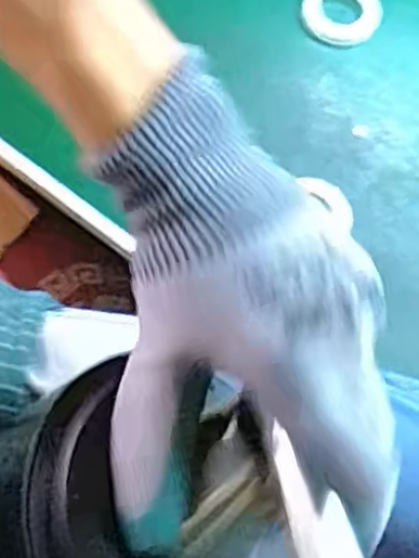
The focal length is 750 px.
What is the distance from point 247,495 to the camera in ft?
0.90

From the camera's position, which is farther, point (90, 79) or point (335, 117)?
point (335, 117)

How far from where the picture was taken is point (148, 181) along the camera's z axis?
10.23 inches

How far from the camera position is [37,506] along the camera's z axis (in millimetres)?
287

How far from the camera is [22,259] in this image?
60.1 centimetres

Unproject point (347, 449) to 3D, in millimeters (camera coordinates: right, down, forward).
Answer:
(42, 52, 242)

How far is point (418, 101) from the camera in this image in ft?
1.95

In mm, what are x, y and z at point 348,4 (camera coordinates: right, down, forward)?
(113, -225, 608)

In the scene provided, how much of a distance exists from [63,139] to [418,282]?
0.41m

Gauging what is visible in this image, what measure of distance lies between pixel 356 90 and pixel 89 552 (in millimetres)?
425

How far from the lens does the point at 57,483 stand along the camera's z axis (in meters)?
0.29

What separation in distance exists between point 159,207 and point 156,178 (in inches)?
0.41

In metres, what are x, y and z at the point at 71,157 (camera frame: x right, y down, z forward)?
(-0.148, -0.131, 0.792)

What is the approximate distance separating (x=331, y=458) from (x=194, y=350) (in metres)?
0.05

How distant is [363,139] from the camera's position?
1.889 ft

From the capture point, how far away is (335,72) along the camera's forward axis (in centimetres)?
59.2

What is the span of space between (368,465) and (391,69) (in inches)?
17.01

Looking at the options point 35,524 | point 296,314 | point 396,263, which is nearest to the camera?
point 296,314

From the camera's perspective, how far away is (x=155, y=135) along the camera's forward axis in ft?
0.85

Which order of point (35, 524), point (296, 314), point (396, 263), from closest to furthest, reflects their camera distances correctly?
1. point (296, 314)
2. point (35, 524)
3. point (396, 263)

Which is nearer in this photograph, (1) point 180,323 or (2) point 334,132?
(1) point 180,323

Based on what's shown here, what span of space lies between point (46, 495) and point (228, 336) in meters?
0.10
